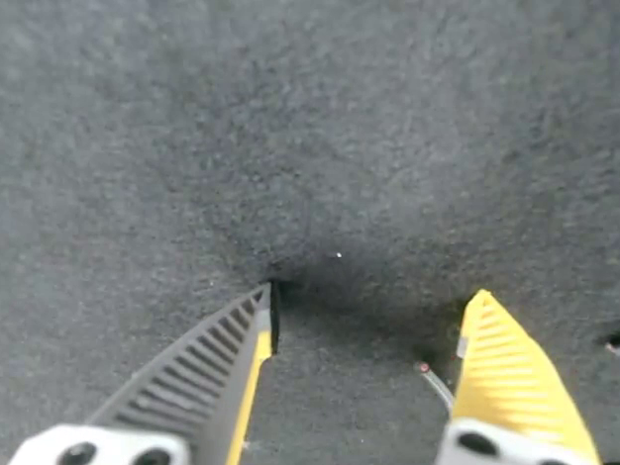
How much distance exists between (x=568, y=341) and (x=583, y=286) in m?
0.037

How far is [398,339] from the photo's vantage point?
0.223m

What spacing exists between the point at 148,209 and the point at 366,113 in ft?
0.319

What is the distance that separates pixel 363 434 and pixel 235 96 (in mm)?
224

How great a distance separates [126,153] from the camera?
169mm

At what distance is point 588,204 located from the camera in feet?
0.545

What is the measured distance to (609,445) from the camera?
27.0 centimetres

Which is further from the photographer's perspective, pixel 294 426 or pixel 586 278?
pixel 294 426

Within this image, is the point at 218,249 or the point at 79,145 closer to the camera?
the point at 79,145

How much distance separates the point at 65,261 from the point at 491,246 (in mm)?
188

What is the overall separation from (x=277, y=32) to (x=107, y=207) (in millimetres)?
103

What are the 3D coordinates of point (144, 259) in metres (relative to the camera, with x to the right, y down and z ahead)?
(-0.075, 0.012, 0.203)

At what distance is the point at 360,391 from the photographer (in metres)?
0.254

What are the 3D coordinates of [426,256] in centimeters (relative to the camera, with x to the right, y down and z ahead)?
(4.8, 1.0, 18.8)

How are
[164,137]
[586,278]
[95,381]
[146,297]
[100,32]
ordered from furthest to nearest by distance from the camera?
[95,381] → [146,297] → [586,278] → [164,137] → [100,32]

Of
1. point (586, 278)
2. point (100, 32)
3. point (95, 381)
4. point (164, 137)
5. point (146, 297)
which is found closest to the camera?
point (100, 32)

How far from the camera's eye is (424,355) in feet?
0.750

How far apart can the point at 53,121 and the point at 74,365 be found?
162 mm

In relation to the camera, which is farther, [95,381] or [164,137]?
[95,381]

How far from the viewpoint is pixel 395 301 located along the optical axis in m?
0.206

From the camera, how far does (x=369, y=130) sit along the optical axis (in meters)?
0.155

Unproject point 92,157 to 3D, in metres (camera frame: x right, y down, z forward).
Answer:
(-0.083, -0.029, 0.172)

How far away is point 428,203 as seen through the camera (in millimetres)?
172
